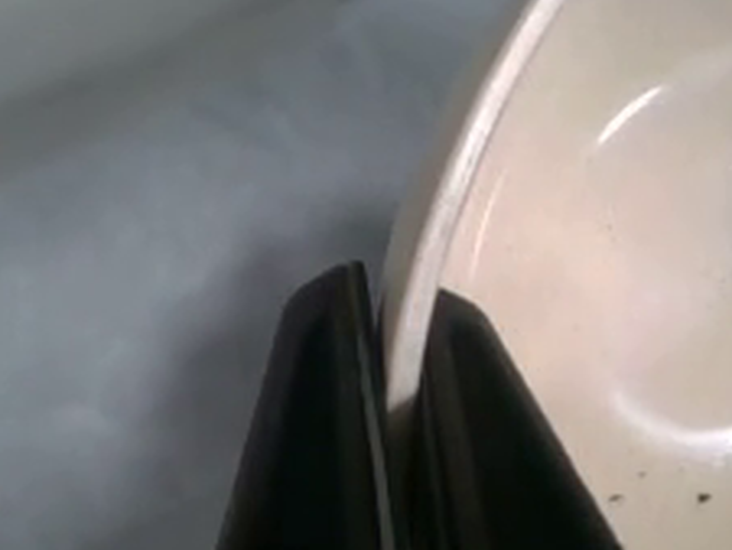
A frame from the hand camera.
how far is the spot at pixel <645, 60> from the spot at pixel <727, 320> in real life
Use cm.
4.8
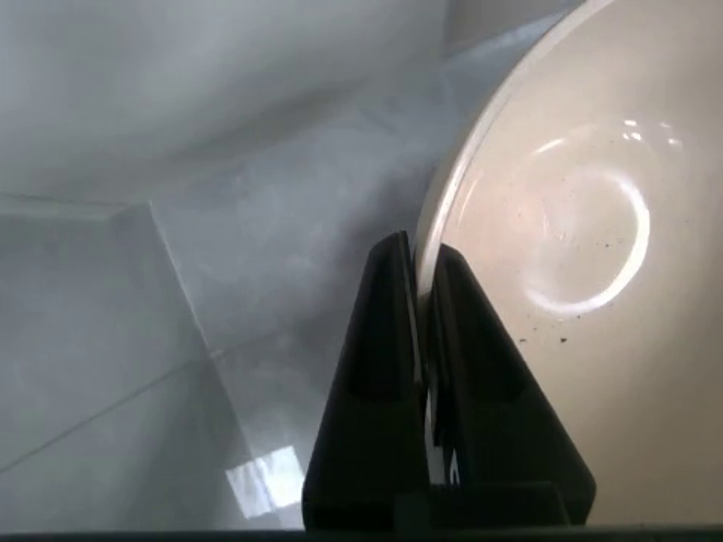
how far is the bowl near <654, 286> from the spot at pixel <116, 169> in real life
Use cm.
47.5
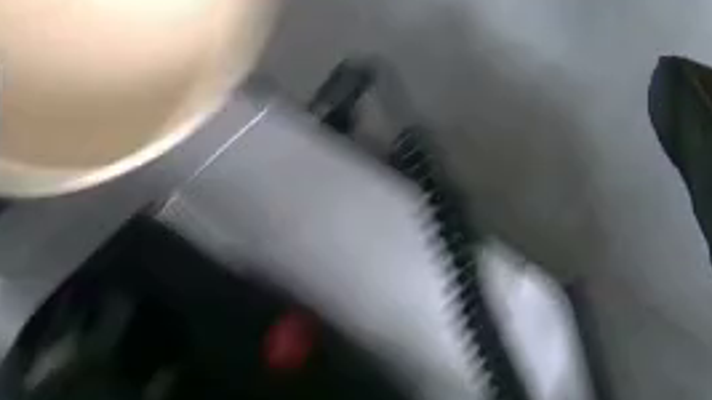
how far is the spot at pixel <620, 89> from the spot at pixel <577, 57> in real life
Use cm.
4.2
